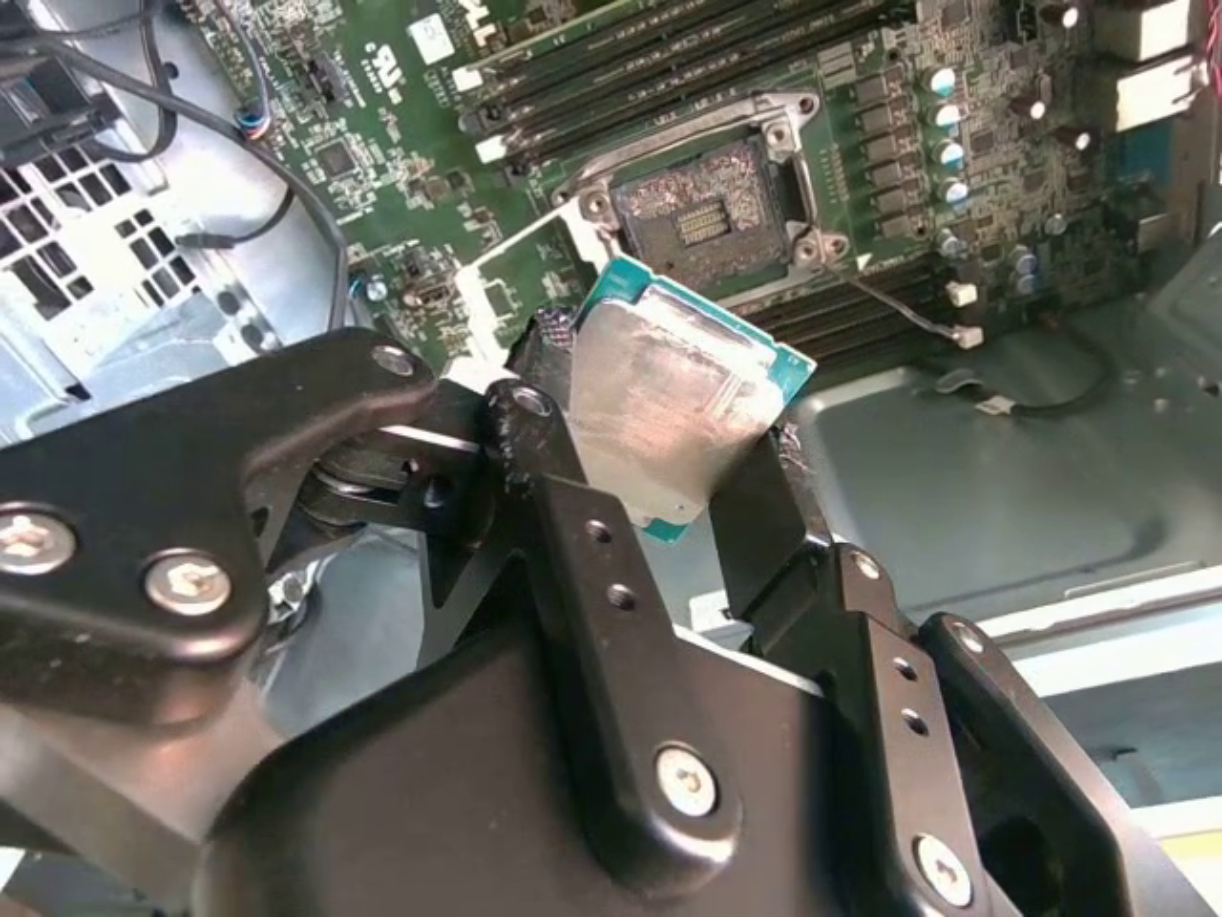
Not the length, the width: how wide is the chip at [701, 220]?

about 60mm

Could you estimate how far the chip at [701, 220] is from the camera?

about 292mm

